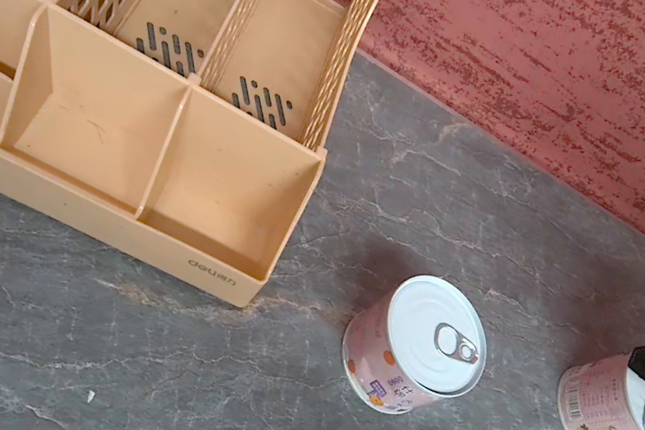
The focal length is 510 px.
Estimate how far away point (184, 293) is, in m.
0.33
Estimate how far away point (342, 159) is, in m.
0.43
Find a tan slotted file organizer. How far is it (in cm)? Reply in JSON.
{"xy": [135, 101], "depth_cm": 29.1}
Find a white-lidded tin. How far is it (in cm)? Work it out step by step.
Location: (416, 348)
Opposite edges: (344, 365), (480, 322)
Apparent size = √((480 - 344)² + (365 - 322)²) = 143 px
Real size ≈ 9.4 cm
Depth = focal length × real size / apparent size = 510 × 9.4 / 143 = 33.5 cm
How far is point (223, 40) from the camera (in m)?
0.33
